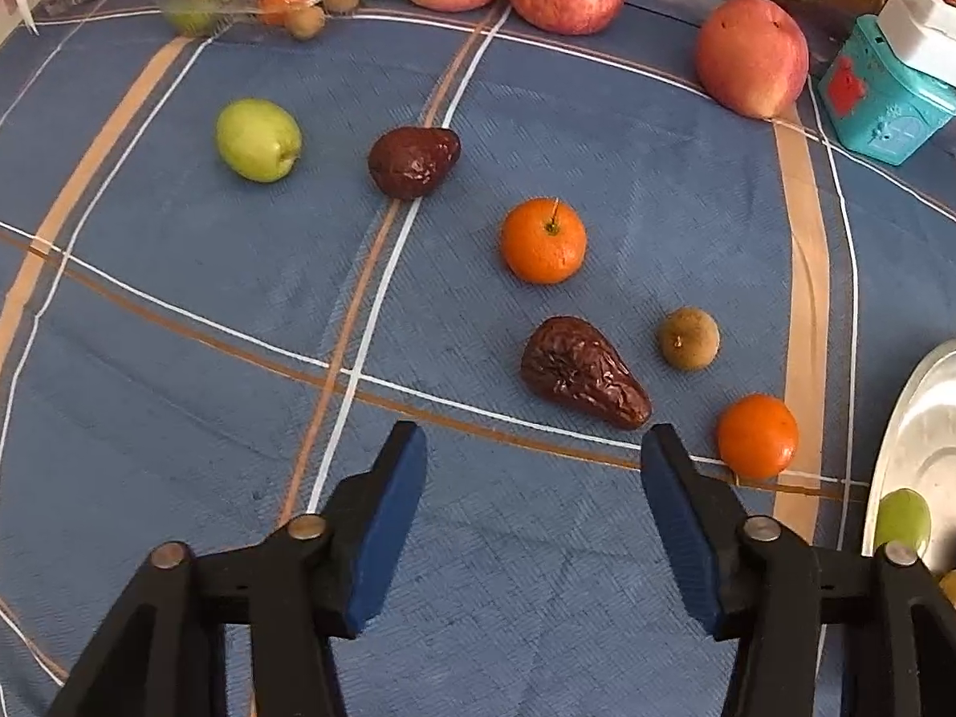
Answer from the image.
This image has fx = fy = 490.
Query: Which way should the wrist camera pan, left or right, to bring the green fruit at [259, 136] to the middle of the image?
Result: Left.
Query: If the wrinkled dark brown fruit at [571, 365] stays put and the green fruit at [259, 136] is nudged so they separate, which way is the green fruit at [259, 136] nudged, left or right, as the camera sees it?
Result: Left.
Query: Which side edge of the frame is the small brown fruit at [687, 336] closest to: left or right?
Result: Right.
